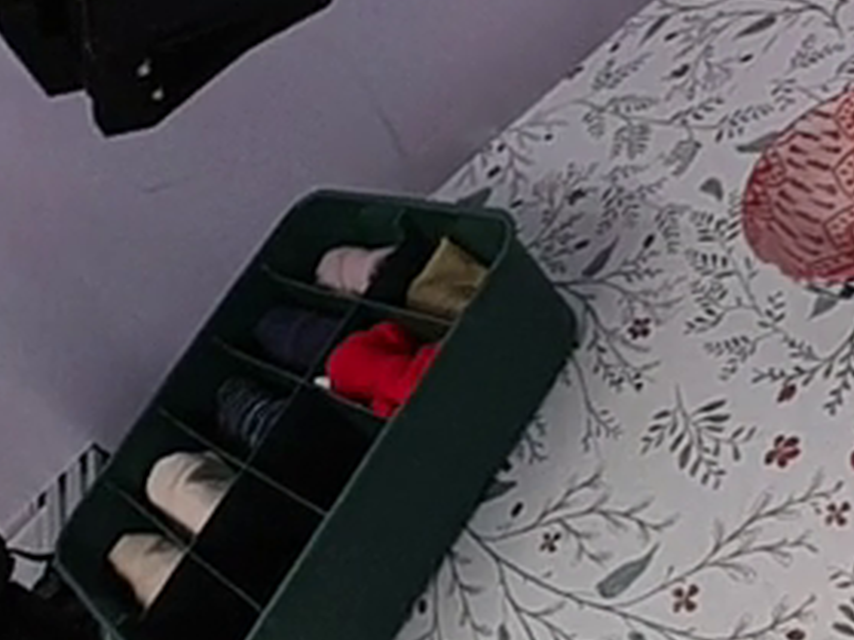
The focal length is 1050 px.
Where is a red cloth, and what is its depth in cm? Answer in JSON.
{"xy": [378, 365], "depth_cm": 56.4}
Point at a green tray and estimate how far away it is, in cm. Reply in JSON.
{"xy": [322, 546], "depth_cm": 46.2}
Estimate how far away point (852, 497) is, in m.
0.417
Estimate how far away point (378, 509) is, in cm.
48.3
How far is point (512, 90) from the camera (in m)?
0.851
